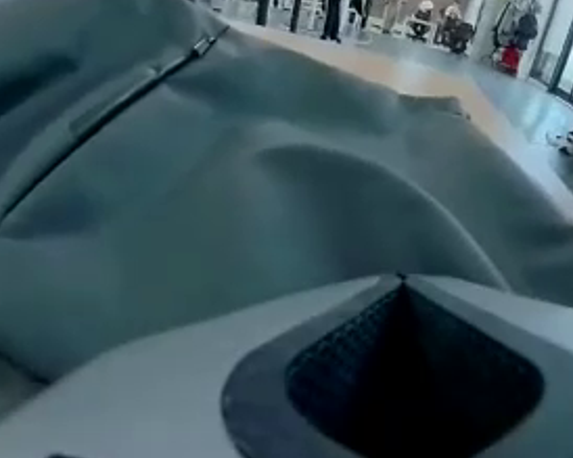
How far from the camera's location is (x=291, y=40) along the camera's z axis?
29.89 inches

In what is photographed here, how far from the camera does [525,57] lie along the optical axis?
3.608 m

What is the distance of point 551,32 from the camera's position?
3.087m

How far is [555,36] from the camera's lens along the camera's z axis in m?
2.986

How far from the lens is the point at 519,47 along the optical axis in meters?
3.565

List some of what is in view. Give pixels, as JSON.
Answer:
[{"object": "grey backpack", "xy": [151, 147]}]

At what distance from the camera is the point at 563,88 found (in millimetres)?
2936

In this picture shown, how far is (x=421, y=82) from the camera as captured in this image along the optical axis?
1.949 ft
